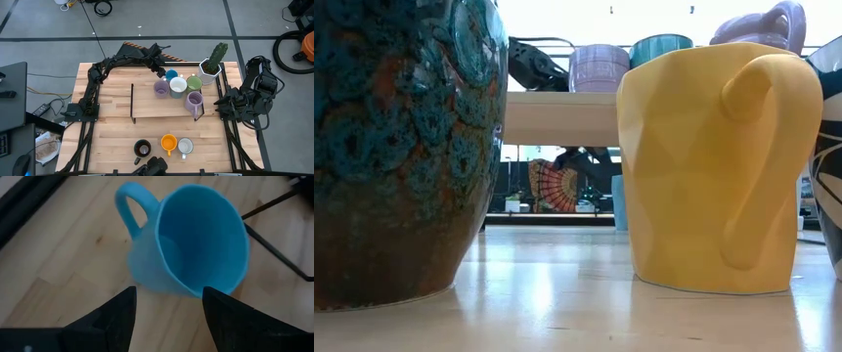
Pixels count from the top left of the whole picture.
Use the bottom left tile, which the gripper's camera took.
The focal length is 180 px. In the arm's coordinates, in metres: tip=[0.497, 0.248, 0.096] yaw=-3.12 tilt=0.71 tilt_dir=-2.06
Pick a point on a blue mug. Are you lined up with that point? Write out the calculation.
Blue mug: at (191, 241)
Where the gripper would land if lowered vertically: (132, 303)
Offset right in the picture: about 0.052 m
Offset up in the picture: about 0.064 m
Picture right, in the arm's axes = (cos(yaw), sin(yaw)) = (cos(-3.12), sin(-3.12)) = (-1.000, -0.022)
Picture up, in the arm's axes = (-sin(yaw), cos(yaw)) = (0.022, -1.000)
Move = offset right * picture right + offset up * picture up = 0.052 * (-1.000, -0.022) + 0.064 * (0.022, -1.000) = (-0.051, -0.065) m
Goal = tip + move = (0.497, 0.248) + (-0.051, -0.065) = (0.446, 0.183) m
Length of the move = sqrt((-0.051)^2 + (-0.065)^2) = 0.083 m
Lined up (within 0.02 m)? 0.083 >= 0.02, so no
